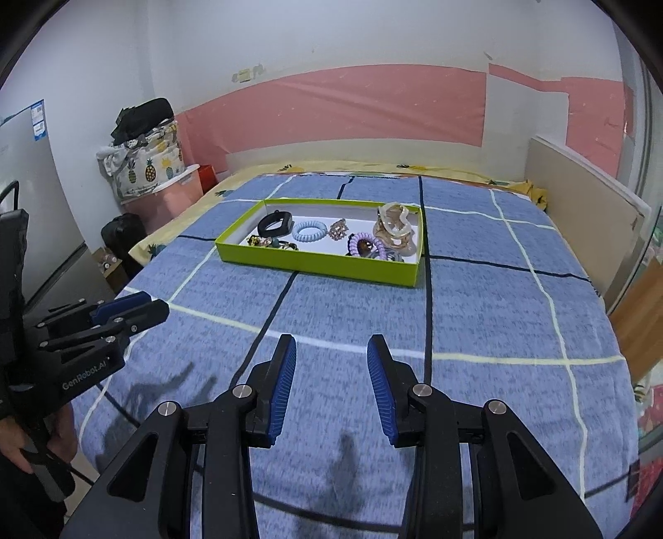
**Question:** Depth check: which is nearer the camera, the point at (277, 66) or the point at (381, 494)?
**Answer:** the point at (381, 494)

**Question:** Depth check: is the point at (320, 66) in front of the point at (288, 96) from the camera's point of view? Answer yes or no.
**Answer:** yes

**Question:** Let me know the depth of the point at (516, 130).
**Answer:** ~951 mm

**Question:** If you measured from the camera, would the point at (207, 153) or the point at (356, 370) be closer?
**Answer:** the point at (356, 370)

